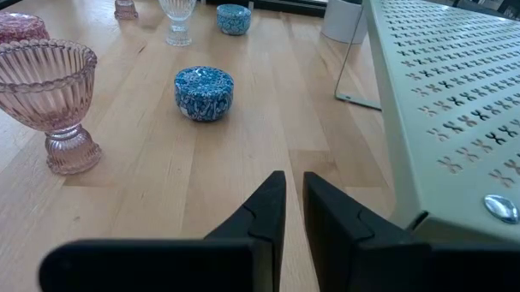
The pink stemmed holder near [45, 68] sideways from the fingers: how far, in millimetres?
173 millimetres left
Homework: given the wrist camera view, must the robot's hand move up or down to point directly at the pink stemmed holder near [45, 68]?
up
How much reach is still needed along the approach axis to get level with the pink stemmed holder near [45, 68], in millimetres?
~107 millimetres
